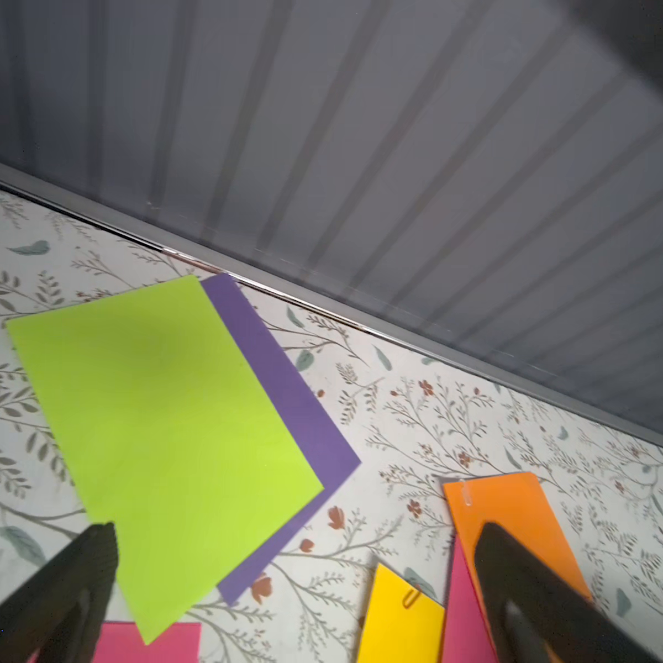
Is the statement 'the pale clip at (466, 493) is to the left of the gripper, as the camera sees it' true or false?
false
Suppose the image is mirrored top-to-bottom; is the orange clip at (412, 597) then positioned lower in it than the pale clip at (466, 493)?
no
